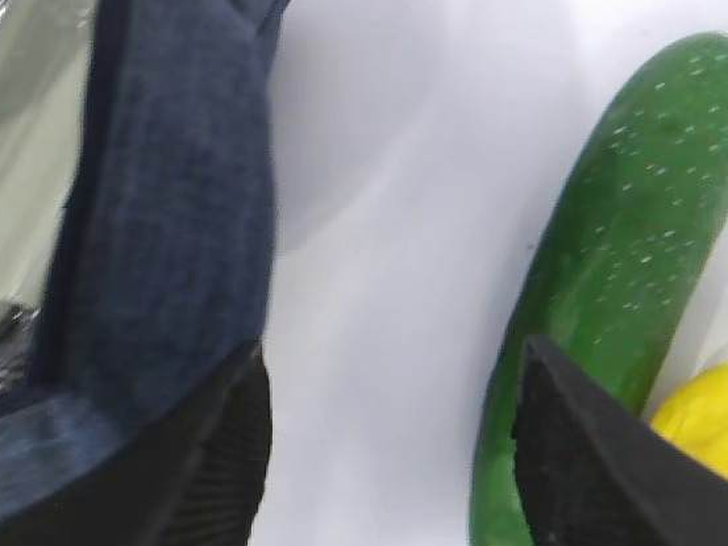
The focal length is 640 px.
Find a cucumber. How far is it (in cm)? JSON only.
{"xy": [641, 219], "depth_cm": 16.8}
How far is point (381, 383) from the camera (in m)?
0.23
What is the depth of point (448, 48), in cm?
24.1
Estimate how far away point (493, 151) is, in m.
0.23
